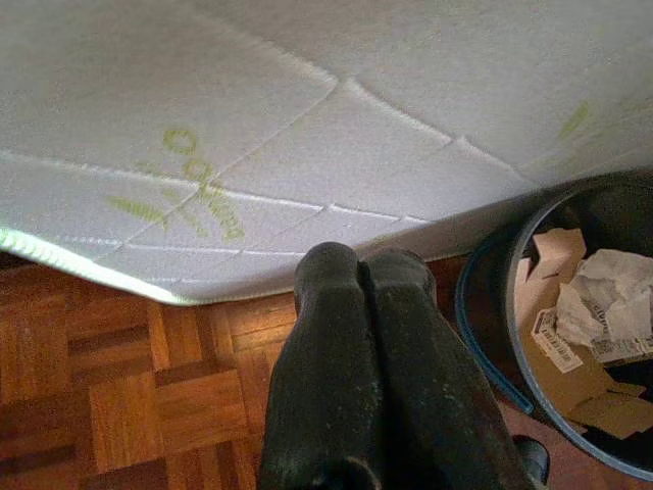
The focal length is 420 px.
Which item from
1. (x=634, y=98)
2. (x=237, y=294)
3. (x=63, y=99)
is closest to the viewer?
(x=63, y=99)

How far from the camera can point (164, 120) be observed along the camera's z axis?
0.473ft

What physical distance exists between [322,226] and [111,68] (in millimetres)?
221

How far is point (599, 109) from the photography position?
0.769 ft

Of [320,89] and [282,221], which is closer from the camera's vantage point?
[320,89]

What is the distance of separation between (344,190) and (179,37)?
0.16 meters

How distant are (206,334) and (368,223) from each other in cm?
38.5

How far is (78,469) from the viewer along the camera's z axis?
576 millimetres

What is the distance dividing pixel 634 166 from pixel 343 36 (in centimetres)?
40.1

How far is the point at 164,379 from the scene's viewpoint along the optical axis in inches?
24.04

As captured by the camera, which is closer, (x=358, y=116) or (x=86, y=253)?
(x=358, y=116)

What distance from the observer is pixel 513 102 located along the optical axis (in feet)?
0.64

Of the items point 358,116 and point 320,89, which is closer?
point 320,89

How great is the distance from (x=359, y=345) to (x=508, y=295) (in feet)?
1.18

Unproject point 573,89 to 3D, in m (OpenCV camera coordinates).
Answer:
(0.119, -0.076, 0.199)

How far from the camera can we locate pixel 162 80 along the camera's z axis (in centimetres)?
12.4

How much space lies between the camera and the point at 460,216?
0.43m

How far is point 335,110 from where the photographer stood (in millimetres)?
164

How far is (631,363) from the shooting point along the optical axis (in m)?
0.51

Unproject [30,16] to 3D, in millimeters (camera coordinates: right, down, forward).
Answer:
(-69, -53, 94)

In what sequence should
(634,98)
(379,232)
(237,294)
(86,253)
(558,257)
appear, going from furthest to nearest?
(237,294) > (558,257) > (379,232) > (86,253) > (634,98)

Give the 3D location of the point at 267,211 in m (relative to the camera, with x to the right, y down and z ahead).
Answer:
(-0.040, -0.021, 0.261)

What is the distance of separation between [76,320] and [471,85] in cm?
66.0
